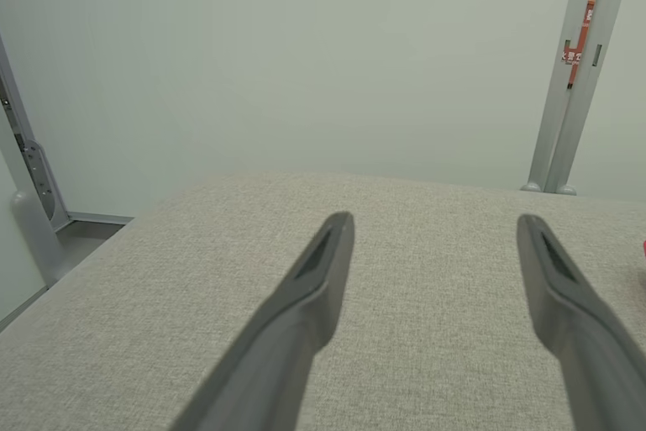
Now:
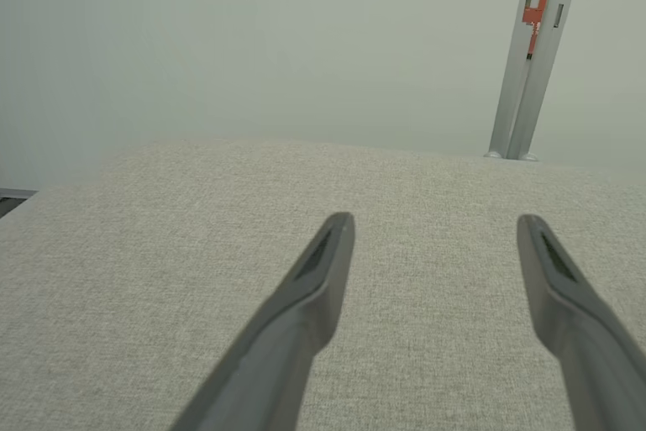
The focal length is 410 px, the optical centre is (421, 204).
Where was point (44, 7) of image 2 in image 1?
[124, 50]
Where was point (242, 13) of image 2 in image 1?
[301, 55]
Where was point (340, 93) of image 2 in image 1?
[388, 127]
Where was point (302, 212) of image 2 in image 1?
[371, 244]
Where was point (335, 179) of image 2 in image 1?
[396, 213]
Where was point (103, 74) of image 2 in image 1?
[173, 109]
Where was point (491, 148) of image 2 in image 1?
[530, 179]
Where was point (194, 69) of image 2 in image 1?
[255, 105]
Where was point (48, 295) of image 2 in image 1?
[160, 316]
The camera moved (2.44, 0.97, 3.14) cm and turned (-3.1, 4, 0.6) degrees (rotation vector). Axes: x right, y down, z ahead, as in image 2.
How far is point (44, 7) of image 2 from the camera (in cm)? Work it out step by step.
Match in image 1: (124, 50)
Lens distortion: too large to triangulate
Estimated depth: about 60.4 cm
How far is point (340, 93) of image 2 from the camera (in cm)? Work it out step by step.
Match in image 1: (388, 127)
Lens distortion: small
Corrected for the turn = (388, 127) rotated by (3.1, -4, -0.6) degrees = (357, 104)
Parallax in x = 357 - 340 = 17 px
Pixels from centre = 357 - 421 = -64 px
Depth = (focal length * move right - pixels from centre * move ahead) / parallax = (410 * 2.44 - (-64) * 3.14) / 17 = (1000.4 - (-200.96)) / 17 = 1201.36 / 17 = 70.7 cm
